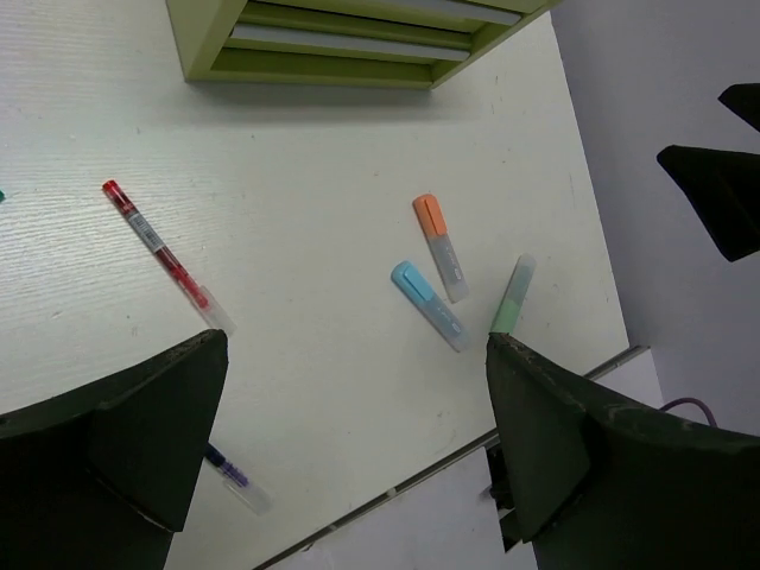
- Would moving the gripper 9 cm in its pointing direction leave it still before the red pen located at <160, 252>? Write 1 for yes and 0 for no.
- 1
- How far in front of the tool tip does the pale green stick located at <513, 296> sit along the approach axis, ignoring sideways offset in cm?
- Around 26.6 cm forward.
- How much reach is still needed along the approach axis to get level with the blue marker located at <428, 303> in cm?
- Roughly 20.8 cm.
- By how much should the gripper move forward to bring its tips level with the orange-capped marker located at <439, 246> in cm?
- Approx. 27.0 cm.
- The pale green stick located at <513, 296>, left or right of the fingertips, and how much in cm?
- Looks like 17.4 cm to the right.
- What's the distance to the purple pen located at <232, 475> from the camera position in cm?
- About 35.7 cm from the camera.
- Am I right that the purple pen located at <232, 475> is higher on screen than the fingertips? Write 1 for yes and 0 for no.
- 0.
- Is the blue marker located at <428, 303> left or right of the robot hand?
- Pretty sure it's right.
